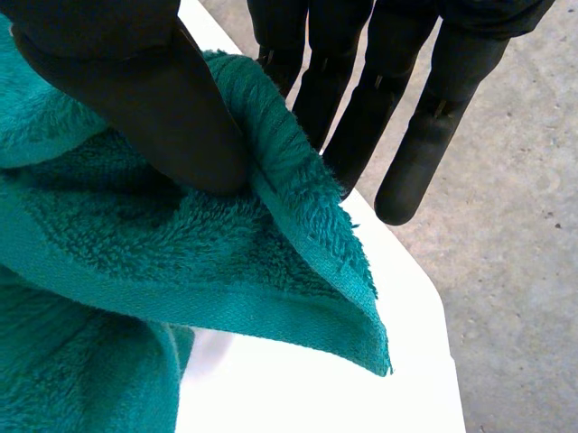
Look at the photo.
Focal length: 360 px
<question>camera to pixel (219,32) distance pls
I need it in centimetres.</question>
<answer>57.0 centimeters</answer>
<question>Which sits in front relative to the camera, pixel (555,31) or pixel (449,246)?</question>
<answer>pixel (555,31)</answer>
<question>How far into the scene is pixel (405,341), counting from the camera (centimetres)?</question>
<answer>39.7 centimeters</answer>
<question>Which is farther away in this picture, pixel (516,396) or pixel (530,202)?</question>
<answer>pixel (516,396)</answer>
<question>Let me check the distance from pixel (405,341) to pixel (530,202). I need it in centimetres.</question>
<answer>32.6 centimeters</answer>
